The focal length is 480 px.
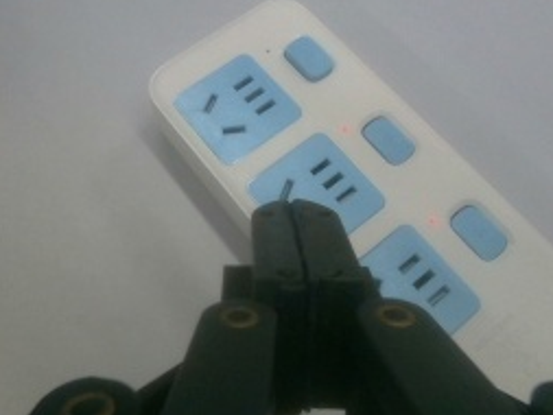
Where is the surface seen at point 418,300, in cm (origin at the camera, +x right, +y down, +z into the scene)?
(4.3, 2.8, 14.6)

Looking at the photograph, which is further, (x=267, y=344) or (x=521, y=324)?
(x=521, y=324)

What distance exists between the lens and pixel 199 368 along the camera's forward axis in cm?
6.2

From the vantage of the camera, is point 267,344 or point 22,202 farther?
point 22,202

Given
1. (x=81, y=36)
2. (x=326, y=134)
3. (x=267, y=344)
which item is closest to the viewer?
(x=267, y=344)

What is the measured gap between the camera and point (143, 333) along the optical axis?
6.51 inches

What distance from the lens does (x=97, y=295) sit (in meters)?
0.169

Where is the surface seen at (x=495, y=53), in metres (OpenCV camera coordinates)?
(0.096, -0.068, 0.214)

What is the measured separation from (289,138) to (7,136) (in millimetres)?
117

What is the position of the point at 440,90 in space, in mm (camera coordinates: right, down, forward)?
(69, -50, 206)

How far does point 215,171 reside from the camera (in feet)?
0.516

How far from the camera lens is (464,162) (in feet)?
0.537

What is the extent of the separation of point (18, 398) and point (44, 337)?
0.070 ft

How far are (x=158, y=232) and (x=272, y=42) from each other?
8.3 cm

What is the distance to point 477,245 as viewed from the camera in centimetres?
15.3

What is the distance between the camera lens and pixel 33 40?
20.3 cm

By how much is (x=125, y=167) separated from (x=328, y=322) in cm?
13.0

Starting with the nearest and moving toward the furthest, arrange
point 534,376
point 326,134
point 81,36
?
point 534,376, point 326,134, point 81,36

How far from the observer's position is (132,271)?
0.566 ft

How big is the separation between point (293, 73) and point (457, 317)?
99 millimetres

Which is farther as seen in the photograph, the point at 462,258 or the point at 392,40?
the point at 392,40

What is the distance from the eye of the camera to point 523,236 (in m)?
0.156

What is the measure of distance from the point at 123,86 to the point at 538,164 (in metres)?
0.174
